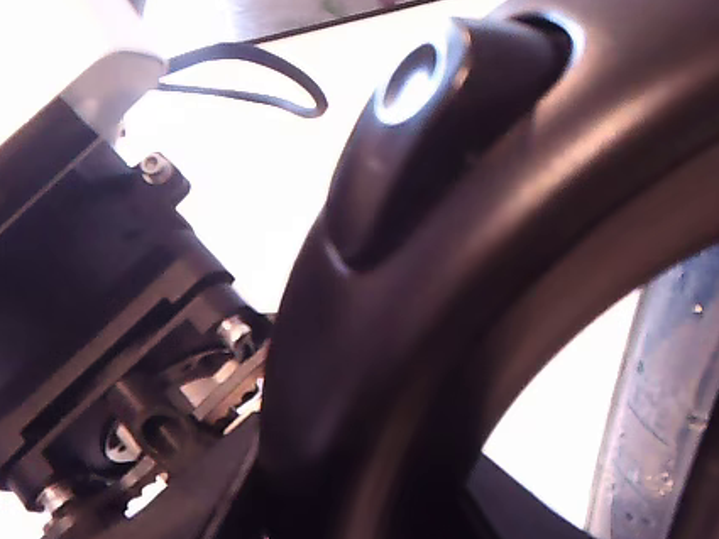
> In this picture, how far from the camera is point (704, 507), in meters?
I'd say 0.119m.
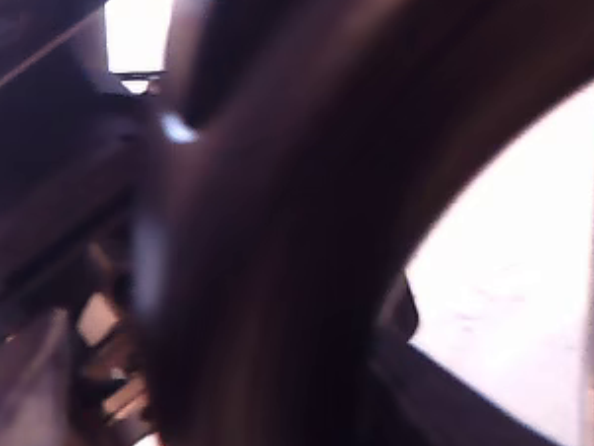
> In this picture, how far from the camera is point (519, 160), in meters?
I'd say 0.389m.
